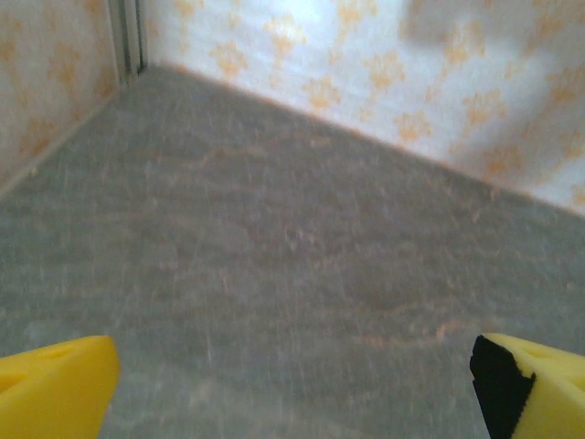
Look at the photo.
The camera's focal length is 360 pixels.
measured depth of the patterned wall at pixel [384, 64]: 0.473 meters
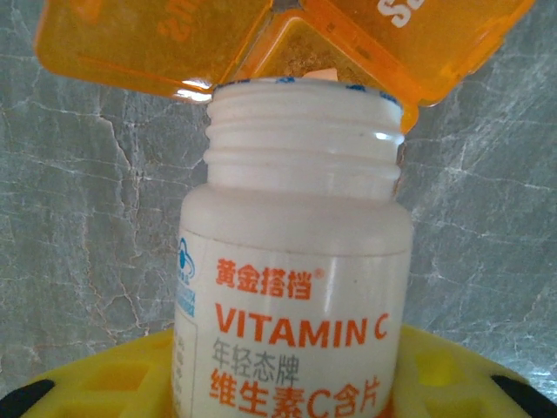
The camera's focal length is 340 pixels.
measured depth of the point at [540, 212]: 0.105 meters
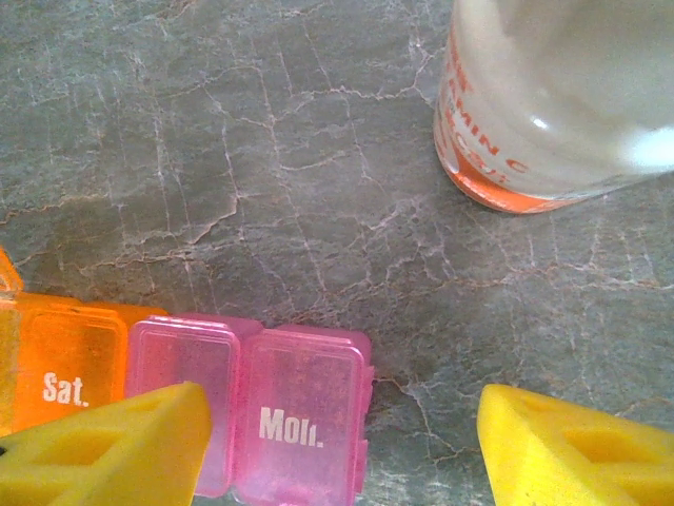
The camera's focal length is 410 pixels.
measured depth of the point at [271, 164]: 0.116 meters
